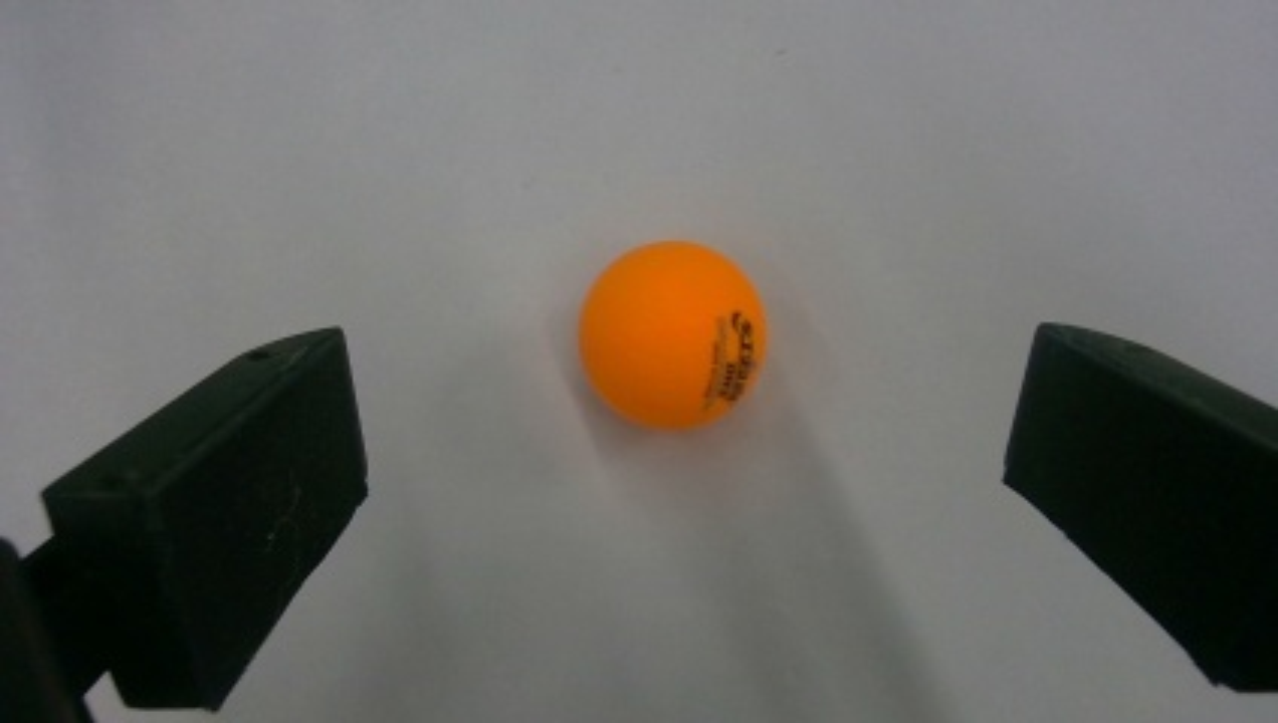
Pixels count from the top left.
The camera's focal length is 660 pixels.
**would the orange ball near (673, 332) be more than 2 centimeters across
True or false?**
True.

**Find the depth of the orange ball near (673, 332). (in centimeters) No need to be exact.**
12 centimeters or so.

